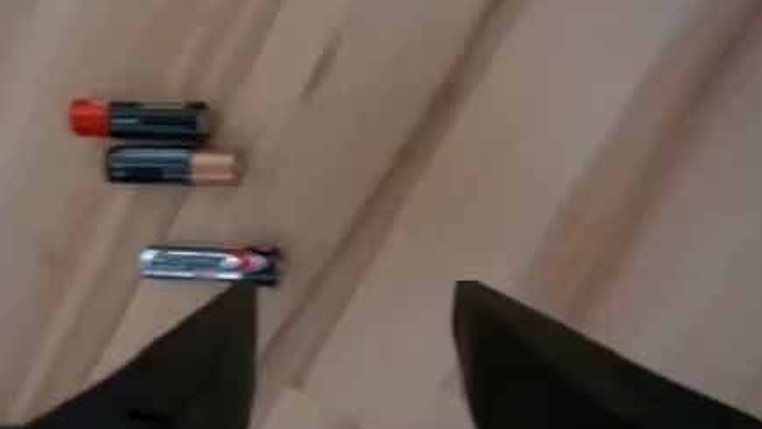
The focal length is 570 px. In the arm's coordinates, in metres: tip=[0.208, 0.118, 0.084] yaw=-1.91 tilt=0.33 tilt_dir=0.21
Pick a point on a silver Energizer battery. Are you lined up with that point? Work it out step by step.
Silver Energizer battery: at (171, 262)
Spot straight below the gripper: (375, 246)
Offset right in the picture: about -0.071 m
Offset up in the picture: about -0.006 m
Picture right, in the arm's axes = (cos(yaw), sin(yaw)) = (cos(-1.91), sin(-1.91)) = (-0.333, -0.943)
Picture up, in the arm's axes = (-sin(yaw), cos(yaw)) = (0.943, -0.333)
Move = offset right * picture right + offset up * picture up = -0.071 * (-0.333, -0.943) + (-0.006) * (0.943, -0.333) = (0.018, 0.069) m
Target = tip + move = (0.208, 0.118) + (0.018, 0.069) = (0.226, 0.187) m
Distance to move = sqrt(0.018^2 + 0.069^2) = 0.071 m
Lined up (within 0.02 m)? 0.071 >= 0.02, so no
